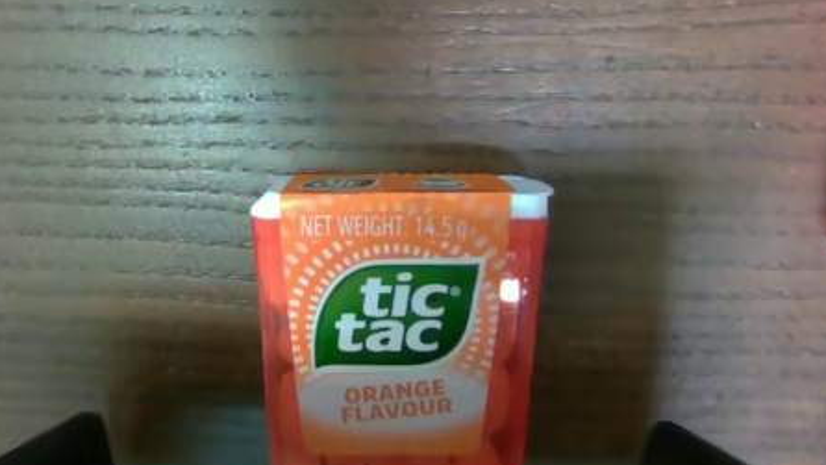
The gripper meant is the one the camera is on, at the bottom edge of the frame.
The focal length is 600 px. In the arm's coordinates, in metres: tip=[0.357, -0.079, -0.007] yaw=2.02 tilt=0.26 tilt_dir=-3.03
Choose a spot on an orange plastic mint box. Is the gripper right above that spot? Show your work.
Orange plastic mint box: pixel (395, 401)
Going straight down, the gripper lands at: (364, 457)
Offset right in the picture ≈ 0.004 m
Offset up in the picture ≈ 0.017 m
Picture right, in the arm's axes = (cos(yaw), sin(yaw)) = (cos(2.02), sin(2.02)) = (-0.434, 0.901)
Picture up, in the arm's axes = (-sin(yaw), cos(yaw)) = (-0.901, -0.434)
Move = offset right × picture right + offset up × picture up = 0.004 × (-0.434, 0.901) + 0.017 × (-0.901, -0.434) = (-0.017, -0.004) m
Target = tip + move = (0.357, -0.079) + (-0.017, -0.004) = (0.340, -0.083) m
Length of the move = √((-0.017)² + (-0.004)²) = 0.017 m
Lined up (within 0.02 m)? 0.017 < 0.02, so yes
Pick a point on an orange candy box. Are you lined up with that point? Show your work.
Orange candy box: pixel (395, 345)
Going straight down, the gripper lands at: (364, 457)
Offset right in the picture ≈ 0.003 m
Offset up in the picture ≈ 0.025 m
Picture right, in the arm's axes = (cos(yaw), sin(yaw)) = (cos(2.02), sin(2.02)) = (-0.434, 0.901)
Picture up, in the arm's axes = (-sin(yaw), cos(yaw)) = (-0.901, -0.434)
Move = offset right × picture right + offset up × picture up = 0.003 × (-0.434, 0.901) + 0.025 × (-0.901, -0.434) = (-0.024, -0.008) m
Target = tip + move = (0.357, -0.079) + (-0.024, -0.008) = (0.333, -0.087) m
Length of the move = √((-0.024)² + (-0.008)²) = 0.025 m
Lined up (within 0.02 m)? 0.025 ≥ 0.02, so no
